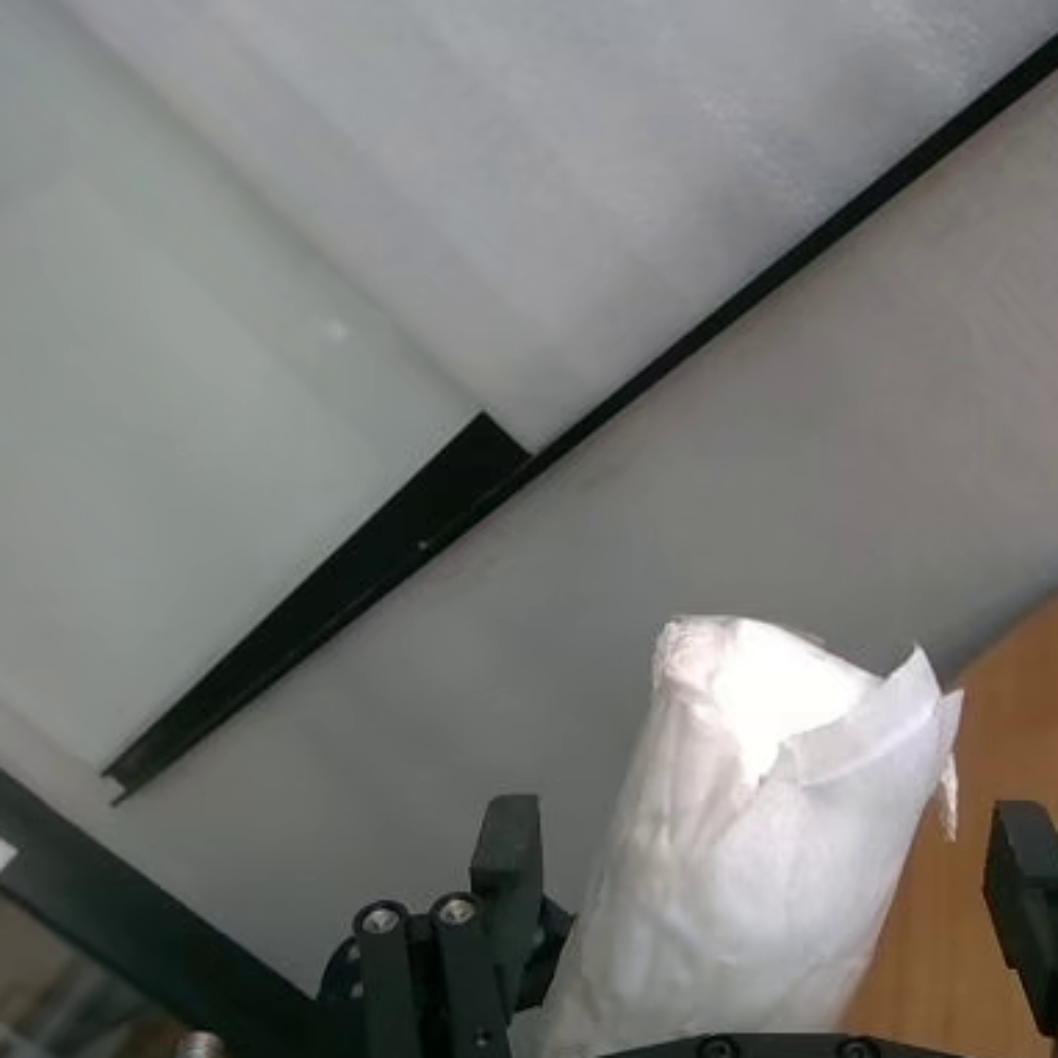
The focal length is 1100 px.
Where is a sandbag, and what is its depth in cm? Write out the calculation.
Pixel: (749, 840)
Edges: (612, 816), (886, 913)
Span in pixels = √((886 - 612)² + (913 - 816)²) = 291 px
True span ≈ 4.2 cm
Depth = focal length · true span / span in pixels = 1100 · 4.2 / 291 = 15.9 cm
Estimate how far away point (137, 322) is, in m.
0.88
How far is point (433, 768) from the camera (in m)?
1.21
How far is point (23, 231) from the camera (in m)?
0.86
